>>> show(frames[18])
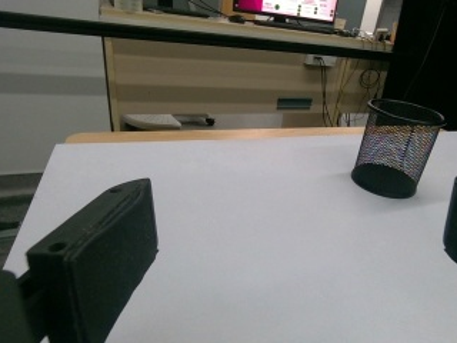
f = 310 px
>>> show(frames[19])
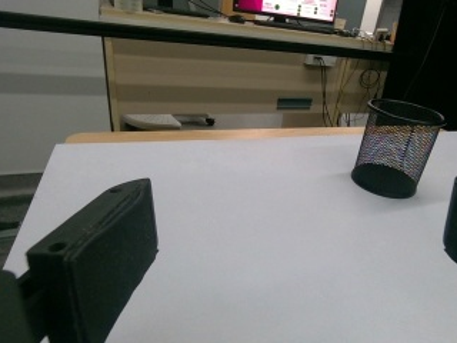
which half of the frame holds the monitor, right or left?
right
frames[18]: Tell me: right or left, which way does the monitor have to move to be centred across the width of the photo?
left
